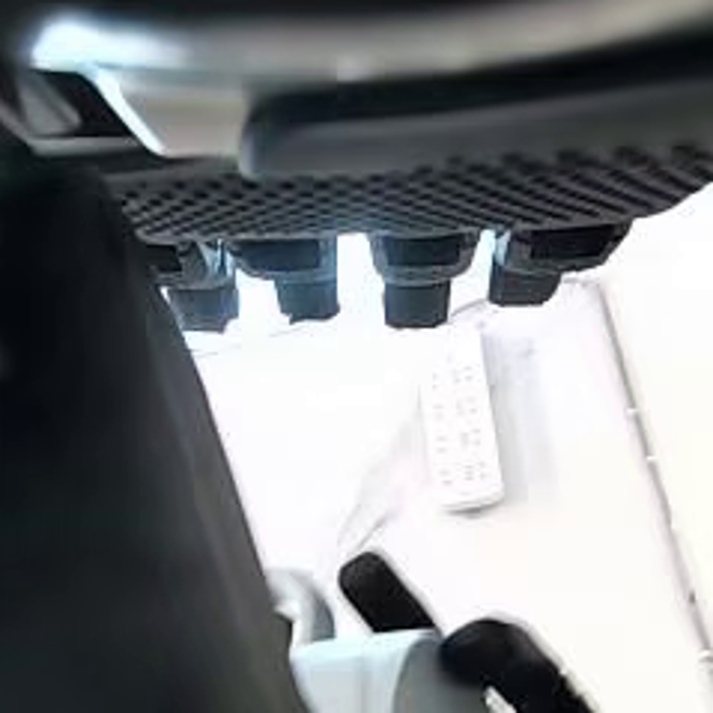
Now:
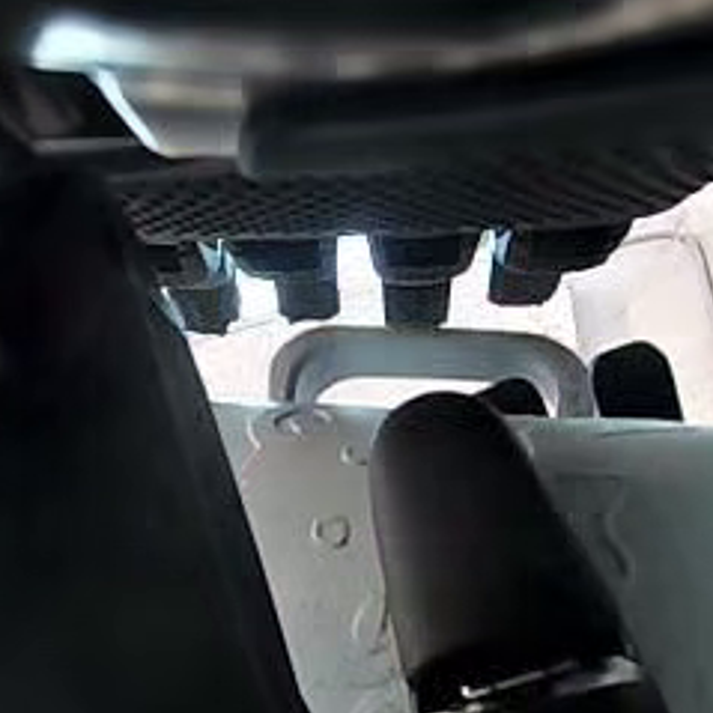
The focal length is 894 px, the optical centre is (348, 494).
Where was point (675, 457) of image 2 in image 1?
moved
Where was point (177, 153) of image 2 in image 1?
on the gripper
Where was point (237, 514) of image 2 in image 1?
on the gripper
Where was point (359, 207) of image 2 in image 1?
on the gripper
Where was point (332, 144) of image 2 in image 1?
on the gripper
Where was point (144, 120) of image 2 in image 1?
on the gripper
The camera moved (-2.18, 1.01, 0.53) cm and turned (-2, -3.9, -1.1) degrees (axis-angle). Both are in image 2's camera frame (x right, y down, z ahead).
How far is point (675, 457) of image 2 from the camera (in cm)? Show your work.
Same point in image 1: it moved, so can't triangulate
Estimated depth ≈ 11.0 cm
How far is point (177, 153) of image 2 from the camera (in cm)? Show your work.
Same point in image 1: it moves with the camera, so can't triangulate
Estimated depth ≈ 6.6 cm
